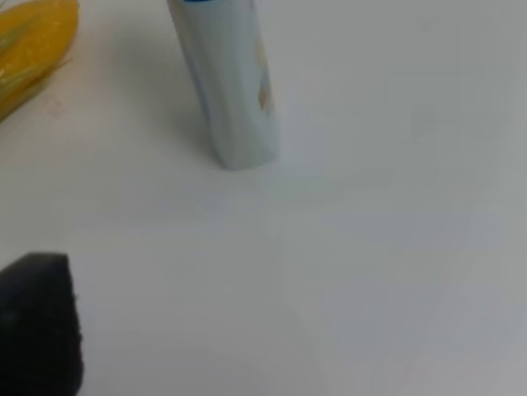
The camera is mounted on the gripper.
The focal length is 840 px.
**The bottle — how far ahead of the fingertips along the approach axis?
Options: 0.10 m | 0.05 m | 0.21 m | 0.47 m**
0.21 m

**How far must the arm move sideways so the gripper is aligned with the bottle?
Options: right 0.07 m | left 0.07 m**
left 0.07 m

